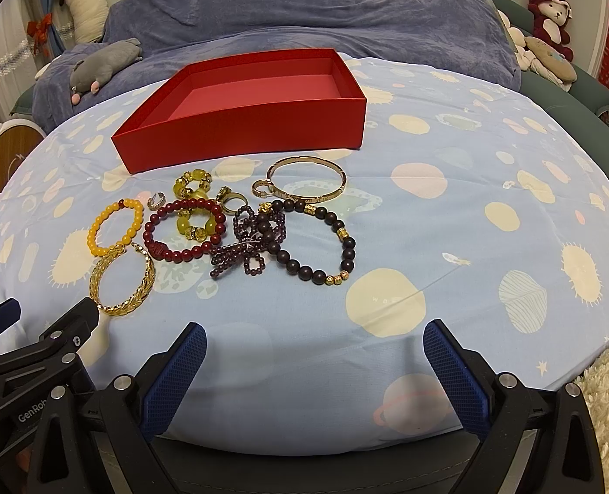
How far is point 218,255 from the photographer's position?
16.3 centimetres

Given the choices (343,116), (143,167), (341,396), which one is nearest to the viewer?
(341,396)

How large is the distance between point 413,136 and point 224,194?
0.194m

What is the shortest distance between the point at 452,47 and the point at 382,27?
0.332 metres

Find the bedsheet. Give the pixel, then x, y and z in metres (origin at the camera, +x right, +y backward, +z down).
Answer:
(466, 228), at (0.118, -0.171, -0.014)

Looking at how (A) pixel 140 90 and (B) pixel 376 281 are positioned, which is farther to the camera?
(A) pixel 140 90

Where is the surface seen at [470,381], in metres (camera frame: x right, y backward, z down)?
(0.053, -0.066, 0.043)

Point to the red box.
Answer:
(244,102)

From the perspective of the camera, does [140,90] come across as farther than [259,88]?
Yes

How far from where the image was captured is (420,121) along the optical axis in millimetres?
267

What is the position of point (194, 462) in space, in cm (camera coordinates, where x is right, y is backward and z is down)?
(-5.9, -9.8, 11.1)

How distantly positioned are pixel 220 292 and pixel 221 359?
4.0 centimetres

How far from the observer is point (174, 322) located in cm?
14.1

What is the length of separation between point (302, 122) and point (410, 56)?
2.902 ft

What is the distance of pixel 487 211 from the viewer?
0.181 metres

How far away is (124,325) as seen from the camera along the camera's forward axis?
13.9 centimetres

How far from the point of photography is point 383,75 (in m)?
0.373

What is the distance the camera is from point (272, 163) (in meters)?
0.221

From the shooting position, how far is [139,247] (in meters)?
0.174
